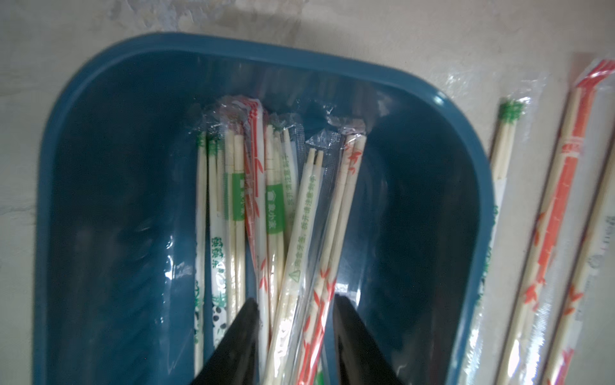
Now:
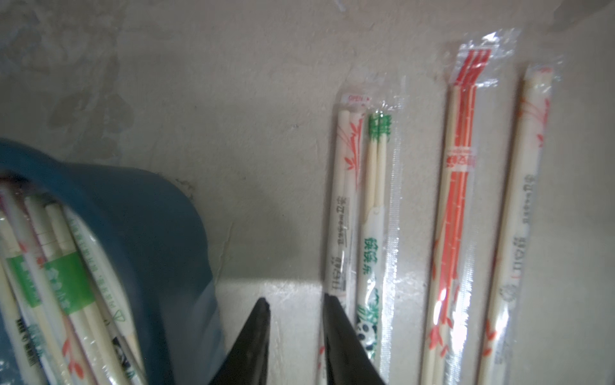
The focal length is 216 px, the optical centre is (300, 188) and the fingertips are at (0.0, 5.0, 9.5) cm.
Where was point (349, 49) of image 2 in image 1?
[495, 46]
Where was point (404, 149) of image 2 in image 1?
[526, 134]
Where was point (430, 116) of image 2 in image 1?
[551, 110]
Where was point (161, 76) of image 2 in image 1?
[335, 46]
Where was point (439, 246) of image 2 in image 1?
[545, 218]
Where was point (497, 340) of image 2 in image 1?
[580, 301]
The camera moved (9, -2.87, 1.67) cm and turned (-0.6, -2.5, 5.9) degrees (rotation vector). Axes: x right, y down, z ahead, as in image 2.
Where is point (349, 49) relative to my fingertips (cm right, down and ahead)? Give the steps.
In image 1: (495, 46)
Lens distortion: small
Corrected for the turn = (495, 46) rotated by (0.6, 2.5, -5.9) degrees = (498, 16)
Parallax in x = 498 - 349 = 149 px
Pixels from centre = 498 - 300 = 198 px
Depth = (focal length × move right - pixels from centre × move ahead) / parallax = (216 × 9 - 198 × 1.67) / 149 = (1944 - 330.66) / 149 = 1613.34 / 149 = 10.8 cm
Right of the camera ≈ 2.5 cm
Down from the camera ≈ -6.5 cm
Offset = (right, down, depth) - fingertips = (2.5, -6.5, 10.8) - (0.0, 5.0, 9.5) = (2.5, -11.5, 1.3) cm
Would the fingertips close on that exact spot? no
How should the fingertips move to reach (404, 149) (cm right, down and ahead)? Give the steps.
In image 1: (526, 134)
Lens distortion: small
Corrected for the turn = (526, 134) rotated by (0.6, 2.5, -5.9) degrees = (540, 104)
Parallax in x = 540 - 404 = 136 px
Pixels from centre = 540 - 300 = 240 px
Depth = (focal length × move right - pixels from centre × move ahead) / parallax = (216 × 9 - 240 × 1.67) / 136 = (1944 - 400.8) / 136 = 1543.2 / 136 = 11.3 cm
Right of the camera = (x - centre x) × depth / focal length = (404 - 300) × 11.3 / 216 = 5.4 cm
Down from the camera = (y - centre y) × depth / focal length = (149 - 188) × 11.3 / 216 = -2.0 cm
Offset = (right, down, depth) - fingertips = (5.4, -2.0, 11.3) - (0.0, 5.0, 9.5) = (5.4, -7.0, 1.8) cm
Would the fingertips close on that exact spot? no
